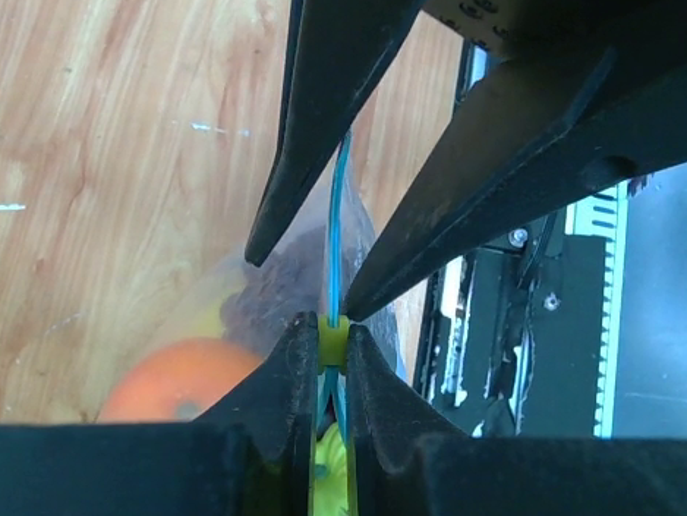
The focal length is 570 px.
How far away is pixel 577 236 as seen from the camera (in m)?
0.416

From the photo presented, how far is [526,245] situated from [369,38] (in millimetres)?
339

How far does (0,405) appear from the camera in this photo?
0.359 meters

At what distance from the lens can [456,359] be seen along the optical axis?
1.294 feet

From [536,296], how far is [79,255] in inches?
12.43

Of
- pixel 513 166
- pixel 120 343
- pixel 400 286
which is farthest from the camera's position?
pixel 120 343

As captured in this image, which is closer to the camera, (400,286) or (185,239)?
(400,286)

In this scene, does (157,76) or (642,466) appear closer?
(642,466)

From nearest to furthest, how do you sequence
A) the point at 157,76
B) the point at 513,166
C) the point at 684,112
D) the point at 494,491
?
the point at 494,491, the point at 684,112, the point at 513,166, the point at 157,76

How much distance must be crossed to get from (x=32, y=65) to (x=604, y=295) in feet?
1.450

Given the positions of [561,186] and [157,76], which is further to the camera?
[157,76]

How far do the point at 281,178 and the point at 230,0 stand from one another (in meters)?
0.362

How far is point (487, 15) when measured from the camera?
12.9 cm

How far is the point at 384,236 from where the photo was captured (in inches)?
5.86

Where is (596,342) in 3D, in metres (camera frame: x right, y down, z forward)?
(0.178, 0.059, 0.402)

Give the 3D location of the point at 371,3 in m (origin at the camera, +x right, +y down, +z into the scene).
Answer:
(0.004, -0.039, 0.087)

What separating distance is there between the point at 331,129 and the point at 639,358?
375 mm

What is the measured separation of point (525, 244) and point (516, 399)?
4.25 inches

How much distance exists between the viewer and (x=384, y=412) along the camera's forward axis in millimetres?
86

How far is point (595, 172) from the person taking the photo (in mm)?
102

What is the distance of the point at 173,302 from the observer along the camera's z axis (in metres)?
0.382

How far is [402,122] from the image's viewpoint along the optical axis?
42.4 cm

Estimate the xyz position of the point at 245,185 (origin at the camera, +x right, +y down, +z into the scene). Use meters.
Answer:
(-0.069, -0.051, 0.403)
